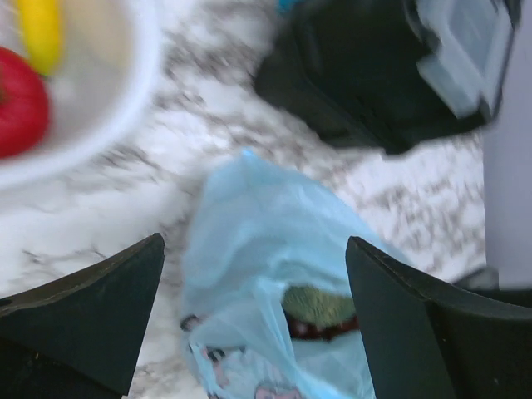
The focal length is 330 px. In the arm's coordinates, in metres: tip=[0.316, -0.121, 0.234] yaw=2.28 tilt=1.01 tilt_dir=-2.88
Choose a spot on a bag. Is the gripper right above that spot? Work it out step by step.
Bag: pixel (270, 230)
Going straight down, the gripper lands at: (140, 222)
Error right in the picture ~ 0.074 m
Error up in the picture ~ -0.004 m
Picture right, in the arm's axes = (cos(yaw), sin(yaw)) = (cos(2.28), sin(2.28)) = (-0.651, 0.759)
Picture up, in the arm's axes = (-sin(yaw), cos(yaw)) = (-0.759, -0.651)
Move = error right * picture right + error up * picture up = 0.074 * (-0.651, 0.759) + (-0.004) * (-0.759, -0.651) = (-0.045, 0.059) m
New position = tip + move = (0.316, -0.121) + (-0.045, 0.059) = (0.271, -0.062) m
Distance to move = sqrt((-0.045)**2 + 0.059**2) = 0.074 m
Lined up (within 0.02 m)? 0.074 >= 0.02, so no
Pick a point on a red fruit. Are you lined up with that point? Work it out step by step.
Red fruit: pixel (25, 104)
Going straight down, the gripper lands at: (140, 222)
Error right in the picture ~ -0.091 m
Error up in the picture ~ 0.085 m
Picture right, in the arm's axes = (cos(yaw), sin(yaw)) = (cos(2.28), sin(2.28)) = (-0.651, 0.759)
Picture up, in the arm's axes = (-sin(yaw), cos(yaw)) = (-0.759, -0.651)
Move = error right * picture right + error up * picture up = -0.091 * (-0.651, 0.759) + 0.085 * (-0.759, -0.651) = (-0.005, -0.124) m
New position = tip + move = (0.316, -0.121) + (-0.005, -0.124) = (0.311, -0.245) m
Distance to move = sqrt((-0.005)**2 + (-0.124)**2) = 0.124 m
Lined up (within 0.02 m)? 0.124 >= 0.02, so no
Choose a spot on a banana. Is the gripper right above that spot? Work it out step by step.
Banana: pixel (39, 16)
Going straight down, the gripper lands at: (140, 222)
Error right in the picture ~ -0.083 m
Error up in the picture ~ 0.162 m
Picture right, in the arm's axes = (cos(yaw), sin(yaw)) = (cos(2.28), sin(2.28)) = (-0.651, 0.759)
Picture up, in the arm's axes = (-sin(yaw), cos(yaw)) = (-0.759, -0.651)
Move = error right * picture right + error up * picture up = -0.083 * (-0.651, 0.759) + 0.162 * (-0.759, -0.651) = (-0.069, -0.168) m
New position = tip + move = (0.316, -0.121) + (-0.069, -0.168) = (0.247, -0.289) m
Distance to move = sqrt((-0.069)**2 + (-0.168)**2) = 0.182 m
Lined up (within 0.02 m)? 0.182 >= 0.02, so no
